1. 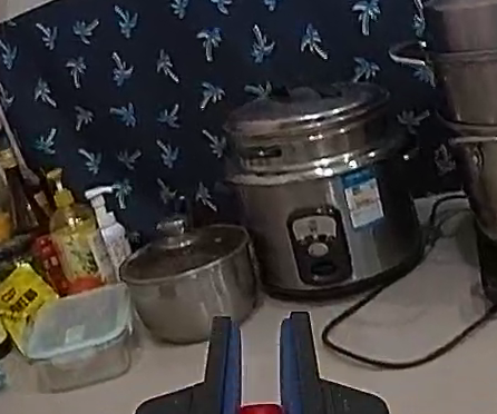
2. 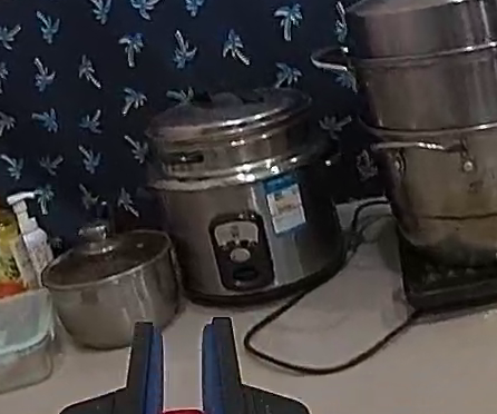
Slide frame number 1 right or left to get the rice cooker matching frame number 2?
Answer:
Left.
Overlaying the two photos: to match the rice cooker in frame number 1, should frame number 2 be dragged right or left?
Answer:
Right.
